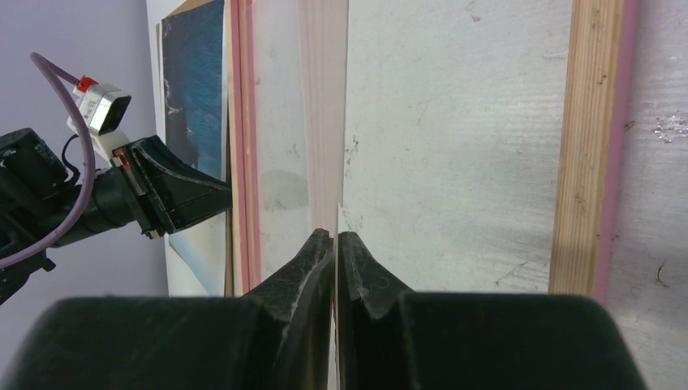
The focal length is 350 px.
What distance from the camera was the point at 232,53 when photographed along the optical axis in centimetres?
36.0

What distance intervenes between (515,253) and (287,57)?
247mm

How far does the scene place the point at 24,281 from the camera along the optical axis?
0.341 metres

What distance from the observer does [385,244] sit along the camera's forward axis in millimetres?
242

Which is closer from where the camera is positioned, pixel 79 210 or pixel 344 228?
pixel 344 228

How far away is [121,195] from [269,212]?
0.485 ft

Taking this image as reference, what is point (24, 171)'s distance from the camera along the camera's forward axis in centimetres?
31.9

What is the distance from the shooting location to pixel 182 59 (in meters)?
0.527

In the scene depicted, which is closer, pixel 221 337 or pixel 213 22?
pixel 221 337

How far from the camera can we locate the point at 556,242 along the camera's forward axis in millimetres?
158

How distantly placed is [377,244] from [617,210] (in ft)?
0.462

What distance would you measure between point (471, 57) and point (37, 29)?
762mm

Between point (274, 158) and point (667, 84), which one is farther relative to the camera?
point (274, 158)

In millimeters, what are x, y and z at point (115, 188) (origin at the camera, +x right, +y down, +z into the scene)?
(-225, -6, 348)

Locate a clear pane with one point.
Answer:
(300, 162)

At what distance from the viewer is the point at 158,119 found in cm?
67.7

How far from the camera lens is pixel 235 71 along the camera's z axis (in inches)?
14.24

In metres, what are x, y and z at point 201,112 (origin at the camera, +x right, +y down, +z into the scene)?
(-0.193, -0.113, 0.484)
